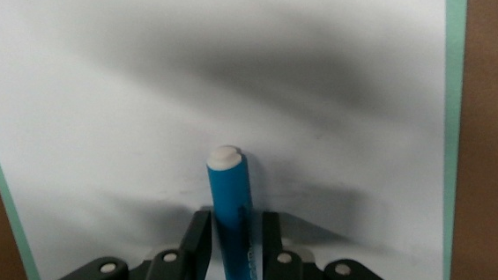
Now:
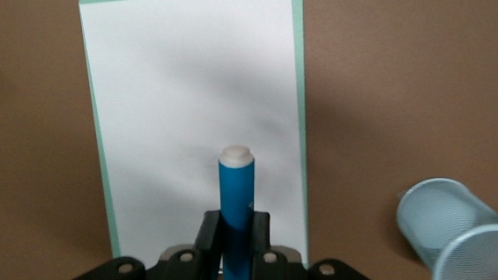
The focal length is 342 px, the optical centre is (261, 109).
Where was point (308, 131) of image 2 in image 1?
[465, 132]
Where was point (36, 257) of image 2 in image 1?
out of view
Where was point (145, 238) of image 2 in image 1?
out of view
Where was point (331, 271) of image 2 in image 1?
on the gripper
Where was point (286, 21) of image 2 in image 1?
out of view
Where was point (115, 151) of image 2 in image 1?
[31, 185]
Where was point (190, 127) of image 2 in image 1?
[183, 130]
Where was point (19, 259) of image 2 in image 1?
out of view
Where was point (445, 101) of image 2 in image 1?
out of view
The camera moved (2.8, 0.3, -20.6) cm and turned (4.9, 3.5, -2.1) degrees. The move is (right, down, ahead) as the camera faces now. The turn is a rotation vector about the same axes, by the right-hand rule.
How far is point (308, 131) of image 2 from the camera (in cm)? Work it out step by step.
Same point in image 1: (465, 132)
Lens distortion: small
Corrected for the turn = (465, 132) rotated by (-4.9, -3.5, 2.1) degrees = (438, 167)
Disparity in x = 438 - 308 = 130 px
Pixels from centre = 438 - 261 = 177 px
Depth = (focal length × move right - pixels from centre × move ahead) / disparity = (342 × 2.8 - 177 × (-20.6)) / 130 = (957.6 - (-3646.2)) / 130 = 4603.8 / 130 = 35.4 cm
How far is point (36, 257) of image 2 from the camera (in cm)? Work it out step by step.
Same point in image 1: out of view, so can't triangulate
Depth by eye ≈ 39.7 cm
